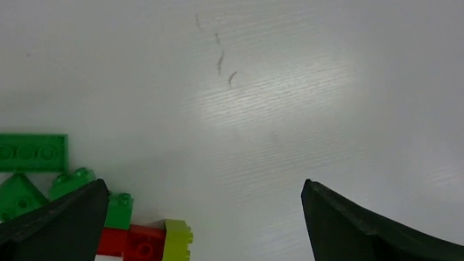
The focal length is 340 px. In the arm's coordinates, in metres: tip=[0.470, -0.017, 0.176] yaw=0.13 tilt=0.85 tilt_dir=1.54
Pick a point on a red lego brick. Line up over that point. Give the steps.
Red lego brick: at (144, 248)
Going straight down, the gripper lands at: (178, 160)
Error right in the picture ≈ -0.031 m
Error up in the picture ≈ -0.075 m
Picture right, in the arm's axes = (cos(yaw), sin(yaw)) = (cos(0.13), sin(0.13)) = (0.992, 0.130)
Picture up, in the arm's axes = (-sin(yaw), cos(yaw)) = (-0.130, 0.992)
Move = error right × picture right + error up × picture up = -0.031 × (0.992, 0.130) + (-0.075) × (-0.130, 0.992) = (-0.021, -0.078) m
Goal = tip + move = (0.470, -0.017) + (-0.021, -0.078) = (0.449, -0.095) m
Distance to move = √((-0.021)² + (-0.078)²) = 0.081 m
Lined up to begin with (within 0.02 m)? 0.081 ≥ 0.02, so no
